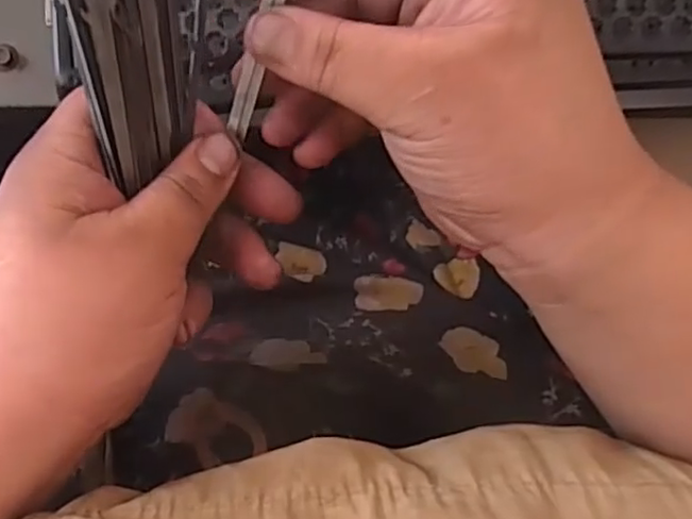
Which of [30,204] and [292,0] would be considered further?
[292,0]

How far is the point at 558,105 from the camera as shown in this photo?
189 mm

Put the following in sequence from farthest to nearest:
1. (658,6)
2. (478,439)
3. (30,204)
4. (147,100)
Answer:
(658,6)
(478,439)
(147,100)
(30,204)

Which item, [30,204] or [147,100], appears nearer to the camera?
[30,204]

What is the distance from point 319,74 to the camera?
0.201 meters

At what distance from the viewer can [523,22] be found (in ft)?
0.620

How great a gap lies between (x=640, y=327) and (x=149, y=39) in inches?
6.78

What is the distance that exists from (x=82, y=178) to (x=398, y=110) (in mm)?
94

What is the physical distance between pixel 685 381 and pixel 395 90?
0.433ft

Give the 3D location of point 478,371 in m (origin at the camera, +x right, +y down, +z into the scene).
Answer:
(0.062, 0.055, 0.335)

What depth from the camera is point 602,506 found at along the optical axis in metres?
0.199

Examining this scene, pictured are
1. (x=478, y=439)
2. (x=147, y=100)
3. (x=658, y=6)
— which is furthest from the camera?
(x=658, y=6)

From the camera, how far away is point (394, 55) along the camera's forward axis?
189mm

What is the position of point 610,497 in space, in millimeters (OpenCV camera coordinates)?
(75, 70, 204)

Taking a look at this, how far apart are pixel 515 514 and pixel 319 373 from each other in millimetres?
125

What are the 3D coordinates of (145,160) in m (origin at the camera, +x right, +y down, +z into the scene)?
(-0.066, -0.032, 0.216)

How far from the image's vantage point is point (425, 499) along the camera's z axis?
0.662 ft

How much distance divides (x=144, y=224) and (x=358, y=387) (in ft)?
0.472

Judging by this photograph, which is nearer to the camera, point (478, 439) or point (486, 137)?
point (486, 137)

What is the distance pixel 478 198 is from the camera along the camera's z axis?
7.90 inches

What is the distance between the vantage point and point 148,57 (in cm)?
20.5

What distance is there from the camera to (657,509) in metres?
0.197

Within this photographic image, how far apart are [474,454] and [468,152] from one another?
0.100m
